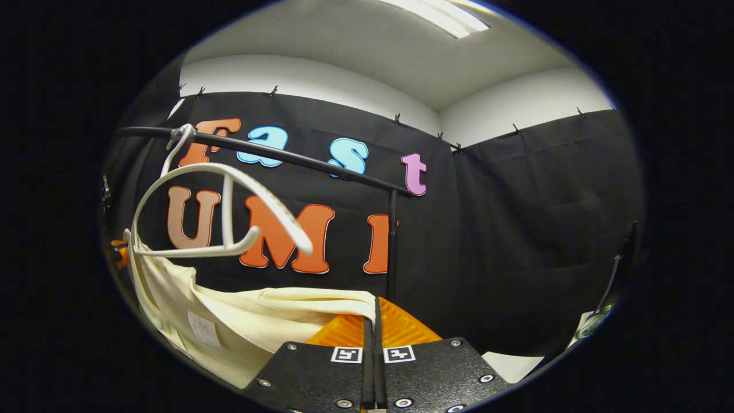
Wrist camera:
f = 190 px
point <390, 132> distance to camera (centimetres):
103.0
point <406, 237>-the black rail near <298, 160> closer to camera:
black rail near <298, 160>
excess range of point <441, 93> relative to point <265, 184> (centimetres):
102.7
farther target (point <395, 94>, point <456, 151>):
point <395, 94>
